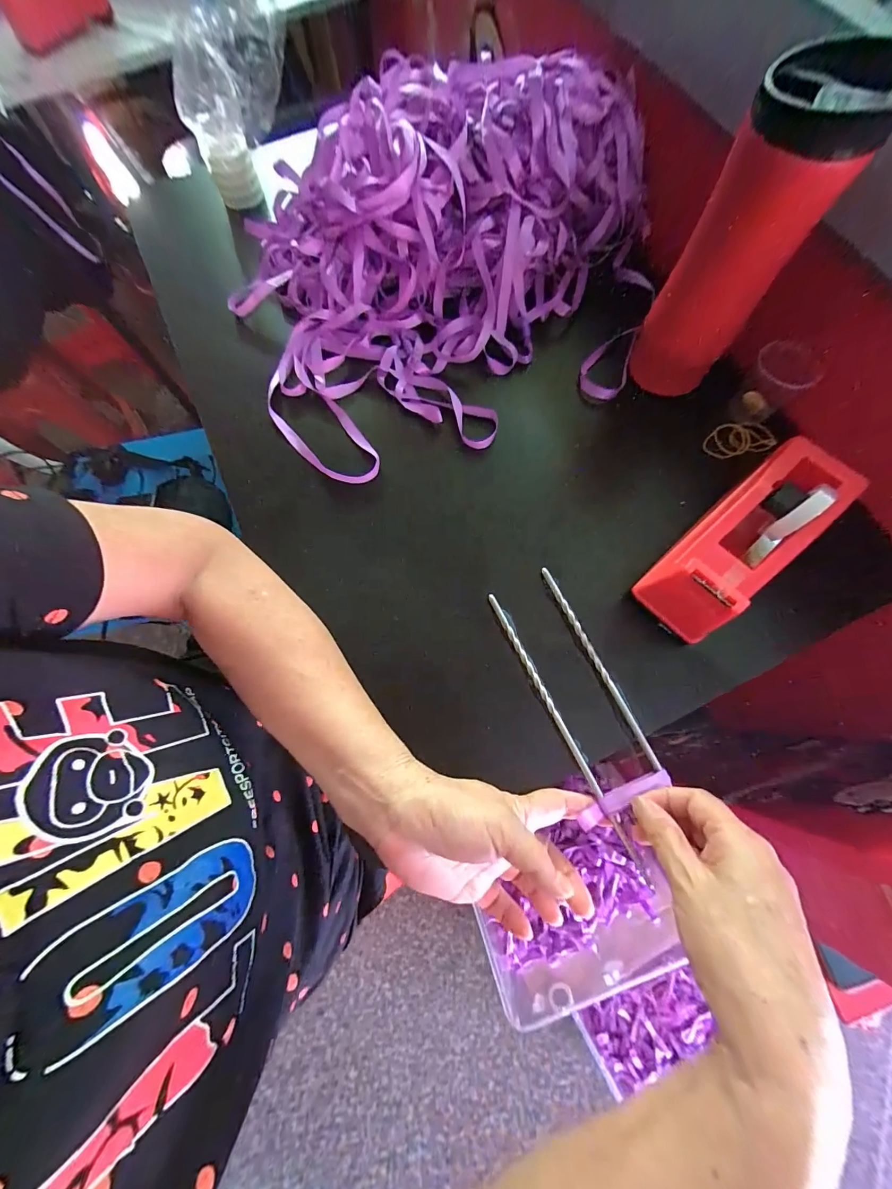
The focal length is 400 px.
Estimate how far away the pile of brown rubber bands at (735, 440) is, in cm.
36.1
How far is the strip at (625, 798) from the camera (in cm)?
27.4
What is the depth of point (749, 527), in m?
0.256
